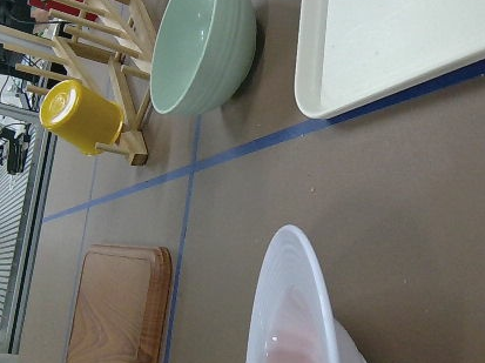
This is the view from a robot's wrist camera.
Quick check: width of the yellow cup? Roughly is fine.
=> 6 cm
What's the real length of the yellow cup, longest dimension? Roughly is fine.
=> 9 cm
